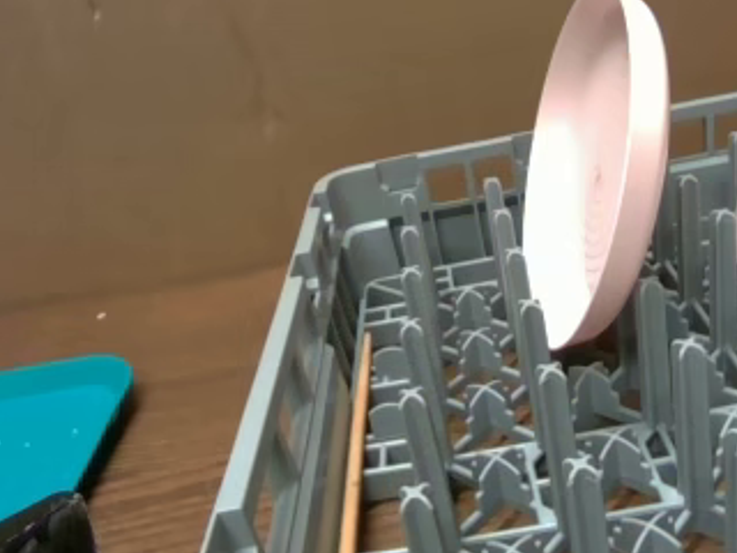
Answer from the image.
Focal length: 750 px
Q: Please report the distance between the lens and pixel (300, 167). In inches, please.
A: ~24.4 in.
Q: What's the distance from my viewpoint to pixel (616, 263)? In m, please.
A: ~0.298 m.
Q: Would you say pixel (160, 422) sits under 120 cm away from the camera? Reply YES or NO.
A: YES.
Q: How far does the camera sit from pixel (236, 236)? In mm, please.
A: ~655 mm.
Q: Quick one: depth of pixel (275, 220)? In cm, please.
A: ~64.5 cm.
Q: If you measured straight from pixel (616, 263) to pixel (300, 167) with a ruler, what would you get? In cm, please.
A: ~36.9 cm.
